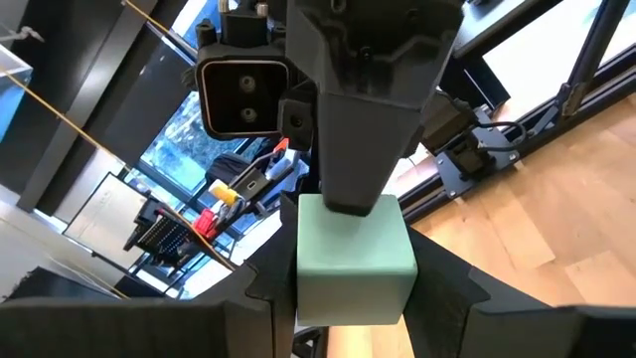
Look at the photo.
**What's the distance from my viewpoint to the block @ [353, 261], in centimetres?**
8.3 cm.

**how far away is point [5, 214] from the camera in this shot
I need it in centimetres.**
362.0 cm.

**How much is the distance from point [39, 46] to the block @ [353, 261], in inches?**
167.9 in.

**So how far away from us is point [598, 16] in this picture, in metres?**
0.410 m.

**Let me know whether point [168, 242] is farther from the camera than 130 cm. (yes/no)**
Yes.

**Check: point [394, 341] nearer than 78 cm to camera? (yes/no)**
Yes.

